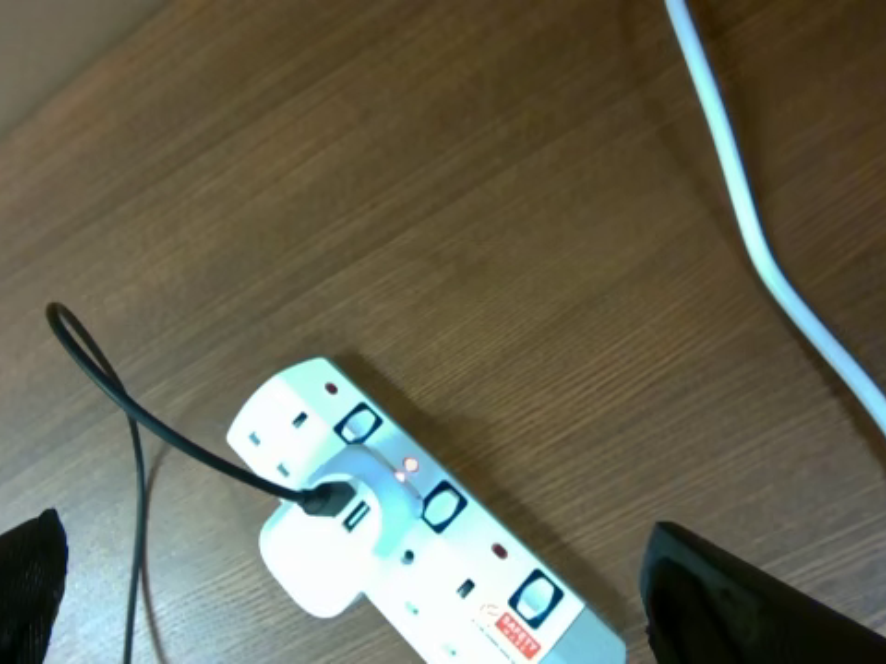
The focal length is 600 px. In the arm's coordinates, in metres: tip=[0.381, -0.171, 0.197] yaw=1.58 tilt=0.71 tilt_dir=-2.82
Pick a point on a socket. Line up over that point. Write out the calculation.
Socket: pixel (480, 556)
Going straight down, the gripper lands at: (461, 506)
Error right in the picture ≈ 0.008 m
Error up in the picture ≈ -0.020 m
Picture right, in the arm's axes = (cos(yaw), sin(yaw)) = (cos(1.58), sin(1.58)) = (-0.009, 1.000)
Picture up, in the arm's axes = (-sin(yaw), cos(yaw)) = (-1.000, -0.009)
Move = error right · picture right + error up · picture up = 0.008 · (-0.009, 1.000) + (-0.020) · (-1.000, -0.009) = (0.020, 0.008) m
Goal = tip + move = (0.381, -0.171) + (0.020, 0.008) = (0.401, -0.163) m
Distance to move = √(0.020² + 0.008²) = 0.022 m
Lined up already (within 0.02 m)? 0.022 ≥ 0.02, so no
